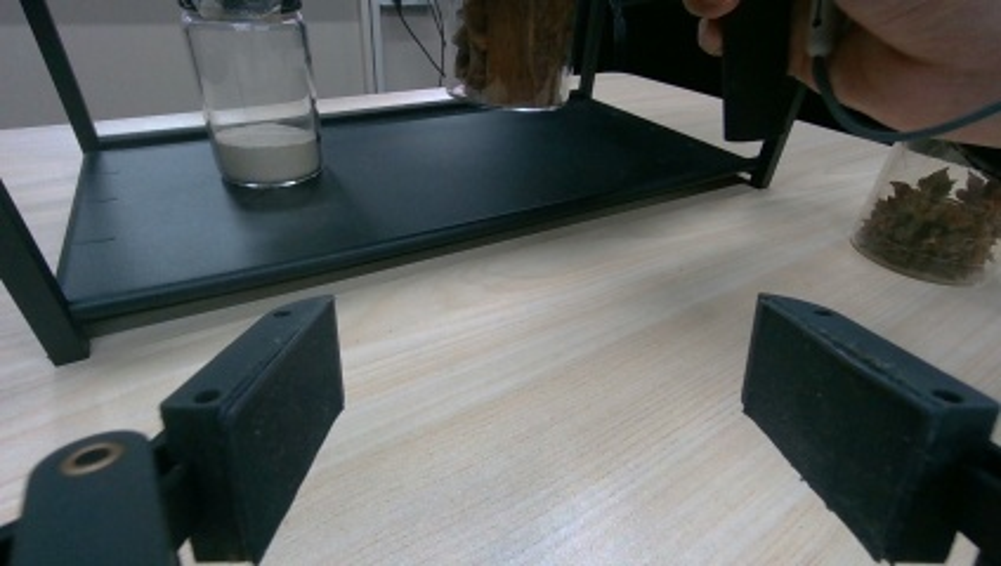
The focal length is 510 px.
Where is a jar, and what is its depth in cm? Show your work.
Pixel: (244, 34)
Edges: (203, 99), (312, 79)
Size in pixels = √((312 − 203)² + (99 − 79)²) = 111 px
Physical size ≈ 5.4 cm
Distance = focal length × physical size ÷ size in pixels = 510 × 5.4 ÷ 111 = 24.8 cm
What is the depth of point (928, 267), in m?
0.254
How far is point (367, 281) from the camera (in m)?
0.229
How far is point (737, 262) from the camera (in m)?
0.263
